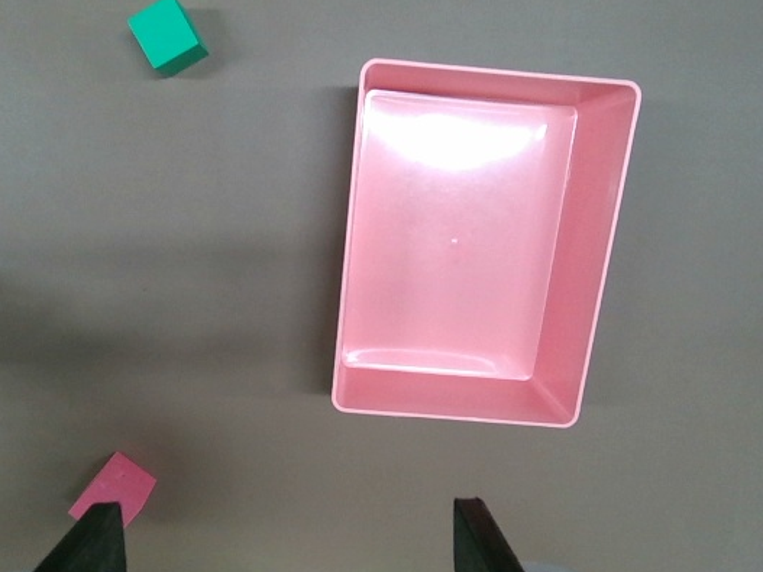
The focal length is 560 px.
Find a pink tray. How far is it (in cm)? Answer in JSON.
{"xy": [488, 171], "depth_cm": 58.3}
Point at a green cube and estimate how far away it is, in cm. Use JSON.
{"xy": [170, 41], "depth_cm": 50.9}
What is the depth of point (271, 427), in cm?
65.6
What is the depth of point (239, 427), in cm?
65.6
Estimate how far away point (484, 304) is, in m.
0.62
